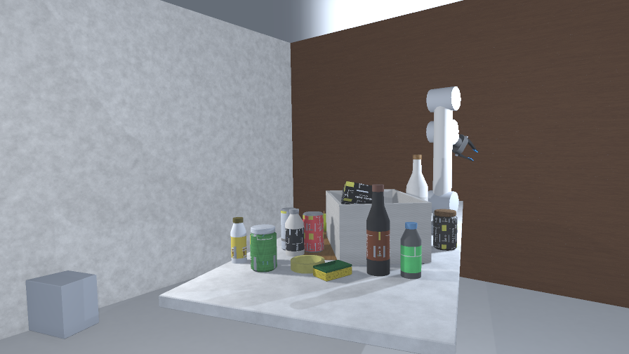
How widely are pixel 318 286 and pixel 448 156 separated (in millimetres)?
778

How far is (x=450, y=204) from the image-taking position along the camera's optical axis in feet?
4.540

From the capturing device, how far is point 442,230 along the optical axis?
1186 mm

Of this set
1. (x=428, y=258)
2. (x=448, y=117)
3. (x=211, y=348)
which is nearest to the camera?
(x=428, y=258)

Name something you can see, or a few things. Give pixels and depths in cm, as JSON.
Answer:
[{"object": "jar", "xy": [263, 248], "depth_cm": 99.4}, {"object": "box", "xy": [356, 194], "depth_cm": 132.5}, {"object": "can", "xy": [313, 231], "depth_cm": 117.7}]

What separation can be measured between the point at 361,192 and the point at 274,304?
0.628 m

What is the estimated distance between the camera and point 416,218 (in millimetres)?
1053

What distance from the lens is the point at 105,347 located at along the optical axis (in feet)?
7.629

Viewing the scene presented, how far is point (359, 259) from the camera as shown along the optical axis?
3.445ft

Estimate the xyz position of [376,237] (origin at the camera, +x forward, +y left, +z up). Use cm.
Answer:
(95.2, -15.7, -15.2)

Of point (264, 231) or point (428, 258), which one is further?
point (428, 258)

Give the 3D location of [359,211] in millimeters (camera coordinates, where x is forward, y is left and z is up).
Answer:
(1041, -123, -94)

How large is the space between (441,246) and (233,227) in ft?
2.123

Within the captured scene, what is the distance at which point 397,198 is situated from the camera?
1.352 meters

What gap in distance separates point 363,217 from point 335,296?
0.277 meters

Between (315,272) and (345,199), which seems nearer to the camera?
(315,272)

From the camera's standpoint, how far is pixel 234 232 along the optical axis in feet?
3.542

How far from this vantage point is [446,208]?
54.69 inches
